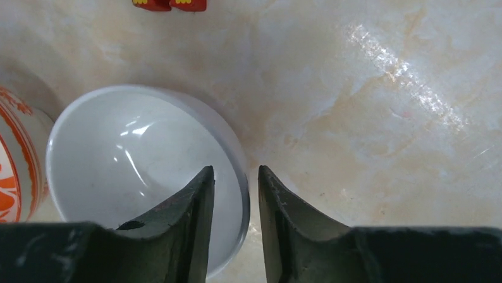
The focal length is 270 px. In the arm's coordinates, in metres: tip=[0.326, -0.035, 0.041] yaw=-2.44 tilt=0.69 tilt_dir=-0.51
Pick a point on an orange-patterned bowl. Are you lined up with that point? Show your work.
Orange-patterned bowl: pixel (13, 126)
Going straight down, the gripper lands at: (248, 156)
Offset right in the image ≈ -0.119 m
Offset up in the image ≈ 0.022 m
Image right, in the arm's axes = (cos(yaw), sin(yaw)) = (cos(-2.44), sin(-2.44)) = (-0.764, -0.645)
Image up, in the arm's axes = (-sin(yaw), cos(yaw)) = (0.645, -0.764)
Move = offset right × image right + offset up × image up = -0.119 × (-0.764, -0.645) + 0.022 × (0.645, -0.764) = (0.105, 0.060) m
New position = tip + move = (0.326, -0.035) + (0.105, 0.060) = (0.431, 0.025) m
Distance to move = √(0.105² + 0.060²) = 0.121 m
Lined up (within 0.02 m)? 0.121 ≥ 0.02, so no
